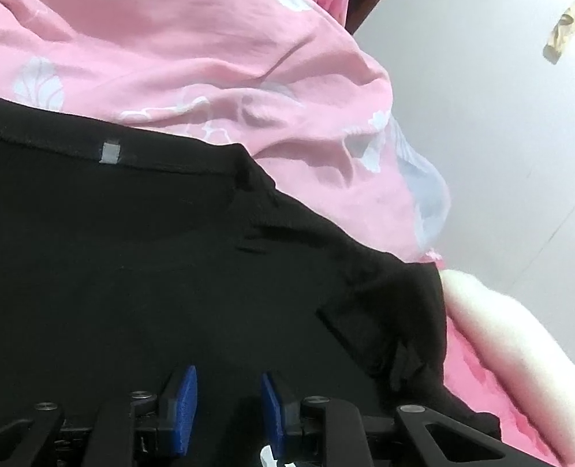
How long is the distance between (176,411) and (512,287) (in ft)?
4.737

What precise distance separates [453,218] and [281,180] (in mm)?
1296

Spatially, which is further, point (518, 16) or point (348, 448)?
point (518, 16)

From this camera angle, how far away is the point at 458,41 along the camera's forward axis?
1.537 m

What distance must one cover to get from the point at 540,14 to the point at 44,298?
6.037 feet

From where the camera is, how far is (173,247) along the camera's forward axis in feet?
0.673

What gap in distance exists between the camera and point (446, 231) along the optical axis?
4.858 feet

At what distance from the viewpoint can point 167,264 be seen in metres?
0.195

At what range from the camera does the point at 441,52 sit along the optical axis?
1.583 metres

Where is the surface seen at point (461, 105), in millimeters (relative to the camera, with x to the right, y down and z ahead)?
(665, -488, 1505)

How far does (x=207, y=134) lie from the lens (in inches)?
10.95

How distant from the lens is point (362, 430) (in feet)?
0.279

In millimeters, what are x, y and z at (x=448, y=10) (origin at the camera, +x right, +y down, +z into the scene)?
(706, -948, 1580)

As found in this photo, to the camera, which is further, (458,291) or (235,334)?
(458,291)

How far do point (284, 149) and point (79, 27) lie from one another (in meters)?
0.182

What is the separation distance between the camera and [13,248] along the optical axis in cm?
13.8

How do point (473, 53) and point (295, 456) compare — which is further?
point (473, 53)

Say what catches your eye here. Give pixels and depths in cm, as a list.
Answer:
- white fluffy cloth (514, 350): 44.8 cm
- white wall (543, 130): 129.9 cm
- black shirt (23, 257): 13.9 cm
- crumpled pink quilt (110, 15): 27.5 cm
- small grey tag (110, 152): 21.1 cm
